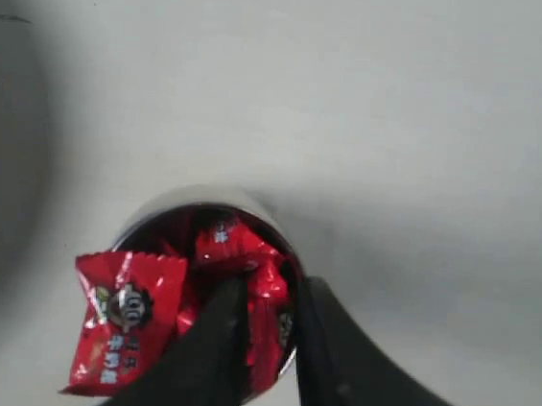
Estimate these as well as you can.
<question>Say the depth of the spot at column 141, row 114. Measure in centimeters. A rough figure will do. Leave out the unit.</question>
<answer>21</answer>
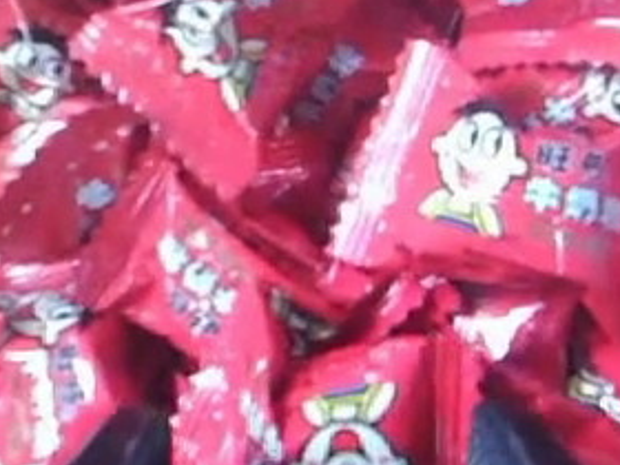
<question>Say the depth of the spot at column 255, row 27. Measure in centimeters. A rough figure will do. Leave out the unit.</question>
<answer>14</answer>
